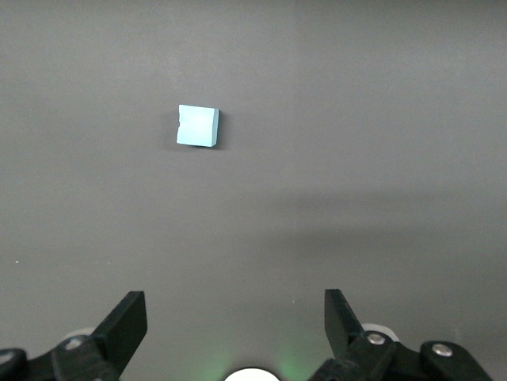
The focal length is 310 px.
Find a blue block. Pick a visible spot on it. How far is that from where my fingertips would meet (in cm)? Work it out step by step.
Where the fingertips would meet: pixel (236, 310), depth ≈ 16.4 cm
Blue block: pixel (198, 130), depth ≈ 50.9 cm
Ahead = object depth - fingertip depth = 50.9 - 16.4 = 34.5 cm
Right of the fingertips ≈ -8.5 cm
Down from the fingertips ≈ -16.7 cm
Distance = √(ahead² + right² + down²) = √(34.5² + (-8.5)² + (-16.7)²) = 39.3 cm
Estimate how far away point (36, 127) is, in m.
0.55
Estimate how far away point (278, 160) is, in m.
0.57
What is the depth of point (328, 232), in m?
0.60
